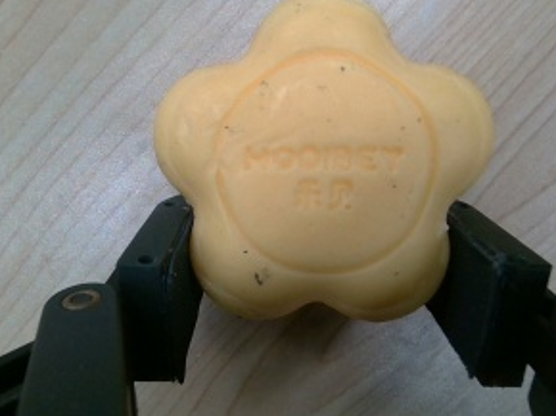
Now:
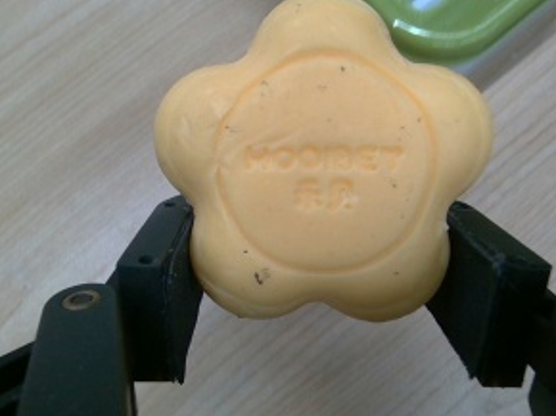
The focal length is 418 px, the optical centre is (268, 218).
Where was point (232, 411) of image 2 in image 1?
hidden
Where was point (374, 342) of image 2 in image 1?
hidden
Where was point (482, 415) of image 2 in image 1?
hidden
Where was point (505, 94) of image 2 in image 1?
out of view
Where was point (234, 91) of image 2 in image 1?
moved
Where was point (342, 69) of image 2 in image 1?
moved
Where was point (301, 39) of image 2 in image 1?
moved
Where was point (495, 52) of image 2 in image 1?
out of view
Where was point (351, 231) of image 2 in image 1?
moved
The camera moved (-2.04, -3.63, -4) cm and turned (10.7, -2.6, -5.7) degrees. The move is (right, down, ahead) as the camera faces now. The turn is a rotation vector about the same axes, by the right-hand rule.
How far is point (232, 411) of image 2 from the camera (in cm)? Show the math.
In image 1: hidden, so can't triangulate
Depth ≈ 14.8 cm
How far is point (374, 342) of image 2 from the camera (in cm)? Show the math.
In image 1: hidden, so can't triangulate
Depth ≈ 14.5 cm
